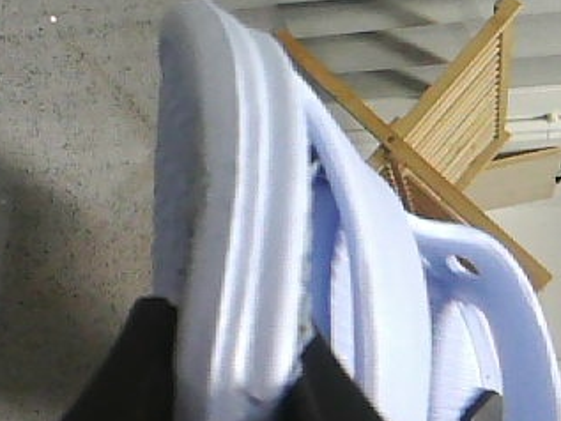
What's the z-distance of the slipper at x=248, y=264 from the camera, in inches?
approx. 3.9 in
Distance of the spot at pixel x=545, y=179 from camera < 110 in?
yep
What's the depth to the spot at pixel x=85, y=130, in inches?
approx. 19.1 in
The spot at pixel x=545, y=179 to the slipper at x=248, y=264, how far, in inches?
approx. 63.8 in
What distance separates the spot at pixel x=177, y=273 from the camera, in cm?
approx. 10.8 cm
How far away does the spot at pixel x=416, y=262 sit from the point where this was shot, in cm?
approx. 16.8 cm
